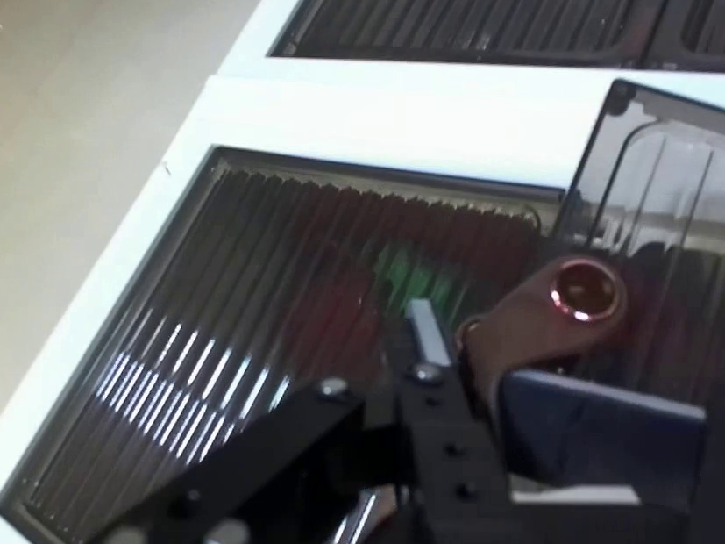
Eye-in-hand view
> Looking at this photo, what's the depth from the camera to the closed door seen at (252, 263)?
0.298 metres
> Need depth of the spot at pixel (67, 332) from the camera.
0.323 metres
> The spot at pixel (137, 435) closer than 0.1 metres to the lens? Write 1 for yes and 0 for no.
0
